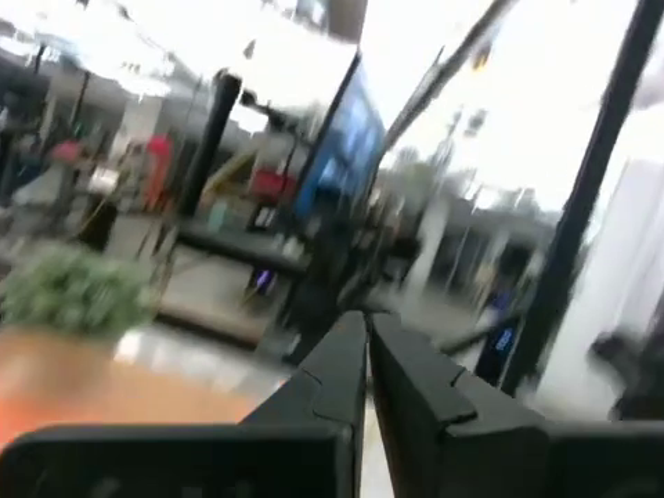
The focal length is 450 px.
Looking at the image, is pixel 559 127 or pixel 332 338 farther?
pixel 559 127

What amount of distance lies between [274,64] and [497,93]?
78.51 inches

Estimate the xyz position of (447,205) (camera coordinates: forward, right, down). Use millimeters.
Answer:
(4059, 1039, -392)

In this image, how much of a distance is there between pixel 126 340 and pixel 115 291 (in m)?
0.193

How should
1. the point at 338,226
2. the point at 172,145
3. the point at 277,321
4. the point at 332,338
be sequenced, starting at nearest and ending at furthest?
1. the point at 332,338
2. the point at 338,226
3. the point at 277,321
4. the point at 172,145

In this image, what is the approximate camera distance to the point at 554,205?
149.08 inches

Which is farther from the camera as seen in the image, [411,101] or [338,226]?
[411,101]

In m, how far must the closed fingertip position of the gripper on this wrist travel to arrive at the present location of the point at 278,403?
0.049

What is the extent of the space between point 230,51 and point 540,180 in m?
3.031

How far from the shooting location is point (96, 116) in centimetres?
432.0

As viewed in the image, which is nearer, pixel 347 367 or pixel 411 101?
pixel 347 367

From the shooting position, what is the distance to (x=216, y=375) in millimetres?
640

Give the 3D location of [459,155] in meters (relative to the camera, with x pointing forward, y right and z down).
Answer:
(4.016, 1.139, -0.832)

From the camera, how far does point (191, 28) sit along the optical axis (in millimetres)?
4275

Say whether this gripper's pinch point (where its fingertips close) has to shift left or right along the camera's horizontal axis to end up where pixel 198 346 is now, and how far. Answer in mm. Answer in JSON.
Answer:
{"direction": "left", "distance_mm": 228}

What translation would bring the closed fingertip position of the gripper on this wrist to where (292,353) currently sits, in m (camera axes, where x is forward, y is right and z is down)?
(0.657, -0.077, 0.159)

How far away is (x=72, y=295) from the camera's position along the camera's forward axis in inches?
18.04

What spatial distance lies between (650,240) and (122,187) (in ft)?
14.636

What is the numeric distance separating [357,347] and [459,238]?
13.479 feet

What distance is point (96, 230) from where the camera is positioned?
4.253 metres

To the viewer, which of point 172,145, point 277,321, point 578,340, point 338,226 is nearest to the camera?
point 338,226

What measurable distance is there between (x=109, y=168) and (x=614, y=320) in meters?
4.511

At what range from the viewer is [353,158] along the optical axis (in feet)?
3.916

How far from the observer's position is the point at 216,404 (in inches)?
17.07

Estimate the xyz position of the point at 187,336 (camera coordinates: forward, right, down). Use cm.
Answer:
(75.5, -24.6, 14.9)

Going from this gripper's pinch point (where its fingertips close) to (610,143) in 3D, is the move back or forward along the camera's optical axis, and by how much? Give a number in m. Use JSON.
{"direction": "forward", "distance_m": 0.488}

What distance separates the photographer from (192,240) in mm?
1094
